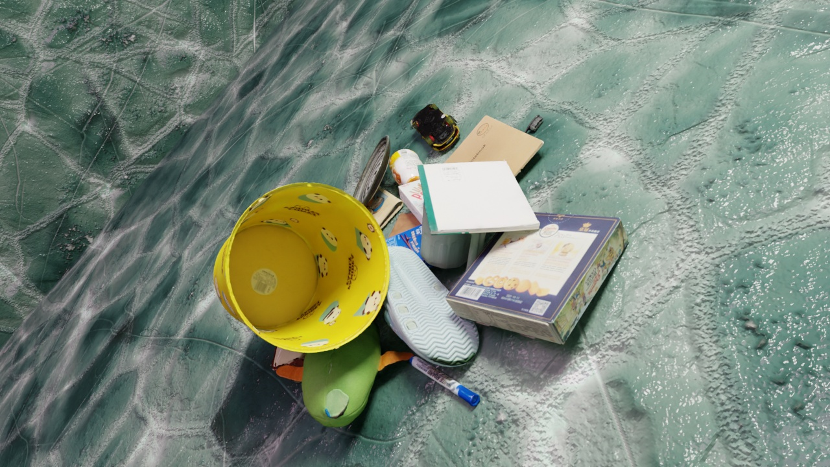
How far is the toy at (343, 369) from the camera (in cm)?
92.4
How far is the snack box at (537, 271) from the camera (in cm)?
78.6
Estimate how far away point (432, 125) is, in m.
1.19
